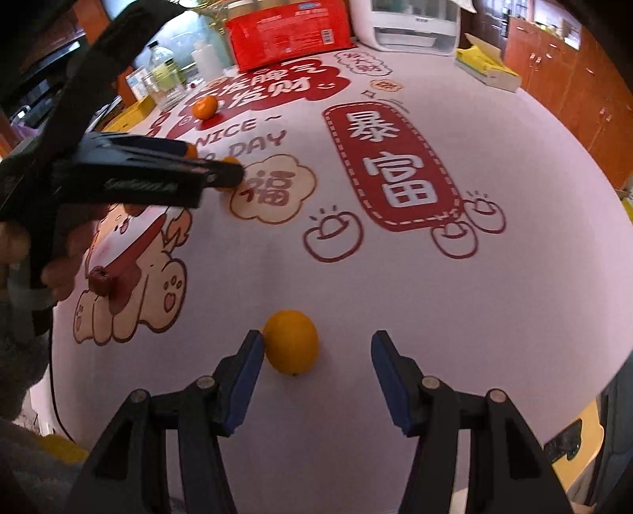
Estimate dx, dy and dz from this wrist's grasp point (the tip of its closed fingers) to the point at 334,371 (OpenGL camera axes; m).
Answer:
(0.009, -0.021, -0.004)

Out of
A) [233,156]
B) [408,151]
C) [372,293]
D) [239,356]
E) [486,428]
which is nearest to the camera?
[486,428]

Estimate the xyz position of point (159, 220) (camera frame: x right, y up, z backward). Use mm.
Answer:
(-166, 55, -212)

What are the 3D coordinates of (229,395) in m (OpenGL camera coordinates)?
(-0.030, -0.042, -0.071)

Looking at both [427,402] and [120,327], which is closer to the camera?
[427,402]

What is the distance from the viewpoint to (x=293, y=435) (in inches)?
4.68

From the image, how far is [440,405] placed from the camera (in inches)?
2.45

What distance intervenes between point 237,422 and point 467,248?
175mm

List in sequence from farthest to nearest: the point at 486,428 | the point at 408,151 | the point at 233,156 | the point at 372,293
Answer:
1. the point at 233,156
2. the point at 408,151
3. the point at 372,293
4. the point at 486,428

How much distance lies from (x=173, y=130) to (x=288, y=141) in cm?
25.9

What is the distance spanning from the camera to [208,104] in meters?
0.276

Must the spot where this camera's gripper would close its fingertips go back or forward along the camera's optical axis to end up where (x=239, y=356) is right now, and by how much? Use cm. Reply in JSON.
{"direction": "back", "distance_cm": 3.6}

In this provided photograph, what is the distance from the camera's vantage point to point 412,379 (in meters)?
0.079

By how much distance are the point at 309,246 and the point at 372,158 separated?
10.8cm

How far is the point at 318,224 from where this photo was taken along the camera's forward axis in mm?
178

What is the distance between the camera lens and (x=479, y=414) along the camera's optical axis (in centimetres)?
6.0

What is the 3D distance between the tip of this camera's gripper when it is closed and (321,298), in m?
0.031

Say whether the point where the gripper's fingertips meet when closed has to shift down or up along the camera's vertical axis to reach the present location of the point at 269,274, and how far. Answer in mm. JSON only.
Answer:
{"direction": "up", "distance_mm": 35}

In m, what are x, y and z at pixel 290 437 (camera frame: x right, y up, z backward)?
(-0.016, -0.098, -0.118)

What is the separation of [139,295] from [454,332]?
9.91 inches

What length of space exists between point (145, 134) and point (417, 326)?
0.573 metres

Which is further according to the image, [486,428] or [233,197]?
[233,197]

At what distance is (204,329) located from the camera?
0.155 metres

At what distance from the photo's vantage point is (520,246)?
0.145 metres

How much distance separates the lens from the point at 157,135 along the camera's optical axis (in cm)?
32.5

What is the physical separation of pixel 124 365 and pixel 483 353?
277 mm

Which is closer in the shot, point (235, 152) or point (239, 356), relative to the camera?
point (239, 356)
